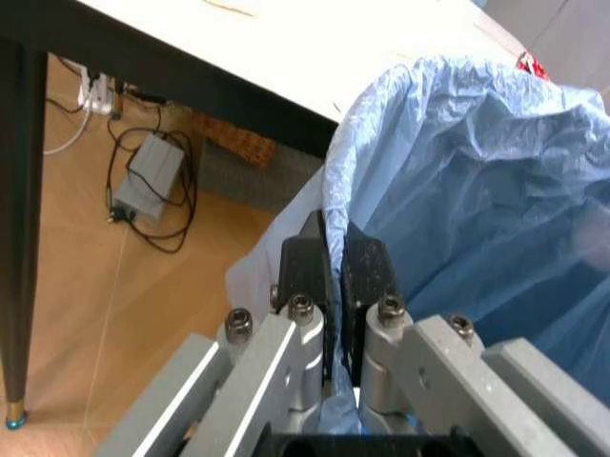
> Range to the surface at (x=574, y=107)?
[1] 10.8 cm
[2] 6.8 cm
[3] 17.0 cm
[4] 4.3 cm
3
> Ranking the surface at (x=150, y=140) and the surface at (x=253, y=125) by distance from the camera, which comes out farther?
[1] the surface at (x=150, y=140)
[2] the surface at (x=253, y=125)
1
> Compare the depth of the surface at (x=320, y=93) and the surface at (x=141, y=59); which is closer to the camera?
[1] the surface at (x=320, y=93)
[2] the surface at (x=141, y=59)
2
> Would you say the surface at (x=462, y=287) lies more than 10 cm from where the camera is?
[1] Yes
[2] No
1
